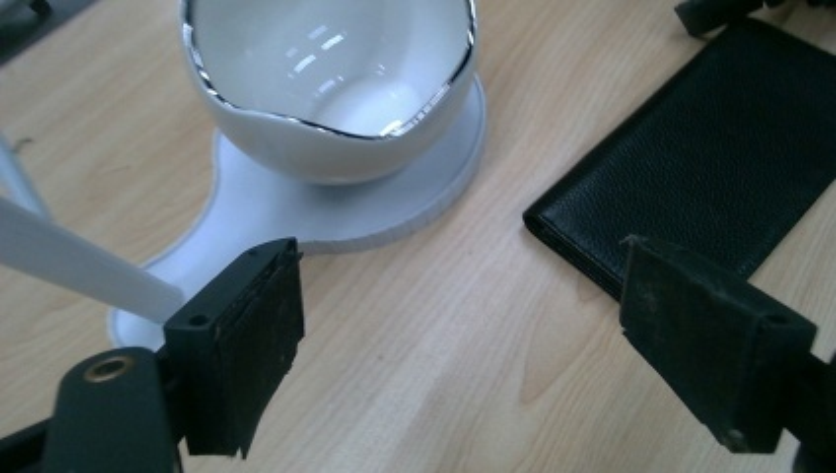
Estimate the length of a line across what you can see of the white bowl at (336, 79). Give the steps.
Physical size ~ 11.2 cm
Opposite edges: (200, 91), (466, 91)
Size in the image = 466 - 200 = 266 px
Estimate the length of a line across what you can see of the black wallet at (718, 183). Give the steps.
Physical size ~ 9.6 cm
Opposite edges: (645, 103), (775, 245)
Size in the image = sqrt((775 - 645)**2 + (245 - 103)**2) = 193 px
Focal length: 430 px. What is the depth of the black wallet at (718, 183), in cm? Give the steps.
Distance from the camera = focal length * physical size / size in the image = 430 * 9.6 / 193 = 21.4 cm
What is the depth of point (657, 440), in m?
0.178
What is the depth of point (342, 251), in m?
0.233
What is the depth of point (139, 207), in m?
0.266
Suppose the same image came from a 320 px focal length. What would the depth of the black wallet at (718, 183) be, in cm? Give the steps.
Distance from the camera = focal length * physical size / size in the image = 320 * 9.6 / 193 = 15.9 cm
